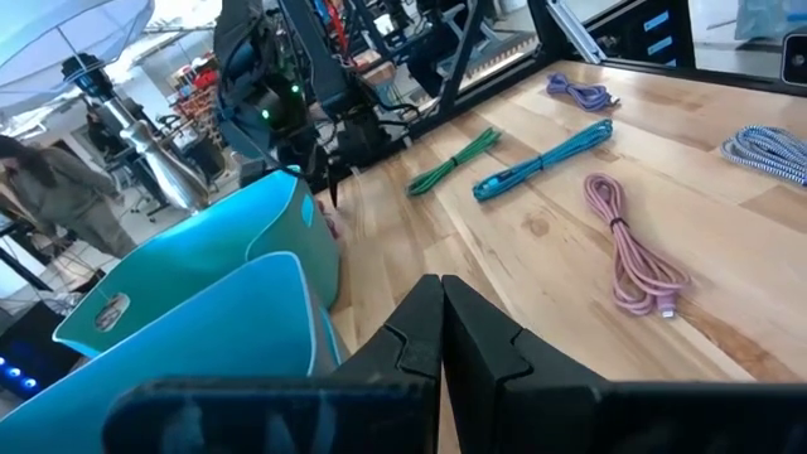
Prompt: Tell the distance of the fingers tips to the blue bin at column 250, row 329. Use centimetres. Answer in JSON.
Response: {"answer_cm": 25.9}

